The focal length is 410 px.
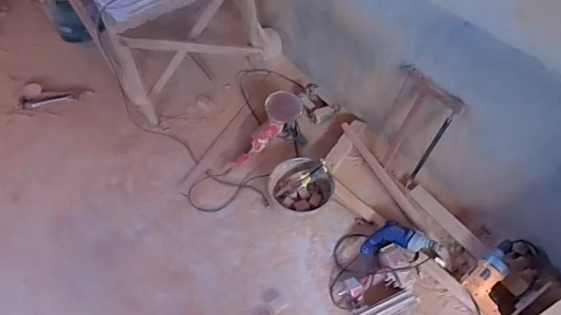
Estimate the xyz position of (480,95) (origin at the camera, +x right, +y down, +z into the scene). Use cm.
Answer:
(69.0, -21.4, 142.5)

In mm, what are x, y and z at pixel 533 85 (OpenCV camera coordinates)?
(745, -212, 1217)

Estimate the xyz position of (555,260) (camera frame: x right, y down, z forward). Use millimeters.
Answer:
(965, 362, 1453)

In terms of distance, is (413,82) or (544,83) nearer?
(544,83)

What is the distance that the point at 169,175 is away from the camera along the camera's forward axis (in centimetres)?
184.6

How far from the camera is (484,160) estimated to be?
1.577 m

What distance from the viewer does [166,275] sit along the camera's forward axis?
60.34 inches

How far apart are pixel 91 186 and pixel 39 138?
0.429 m

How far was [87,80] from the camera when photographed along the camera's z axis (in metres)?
2.464

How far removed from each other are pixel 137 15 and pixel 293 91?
0.841 metres

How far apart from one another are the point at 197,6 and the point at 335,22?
1026 mm

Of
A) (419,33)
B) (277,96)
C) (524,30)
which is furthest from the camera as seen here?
(277,96)

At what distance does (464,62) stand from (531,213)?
0.597m

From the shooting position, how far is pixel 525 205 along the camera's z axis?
148.4 centimetres

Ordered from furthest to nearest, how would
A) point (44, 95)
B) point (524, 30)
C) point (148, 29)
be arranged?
point (148, 29), point (44, 95), point (524, 30)

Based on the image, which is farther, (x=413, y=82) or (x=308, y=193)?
(x=308, y=193)

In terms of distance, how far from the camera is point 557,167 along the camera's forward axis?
130.2 cm

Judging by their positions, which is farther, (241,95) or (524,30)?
(241,95)

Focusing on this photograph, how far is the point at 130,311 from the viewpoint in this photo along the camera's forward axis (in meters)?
1.461

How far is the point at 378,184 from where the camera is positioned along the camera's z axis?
5.848 ft

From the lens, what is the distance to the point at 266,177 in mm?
1804

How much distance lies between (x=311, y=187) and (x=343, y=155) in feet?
0.818

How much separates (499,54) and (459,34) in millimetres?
139
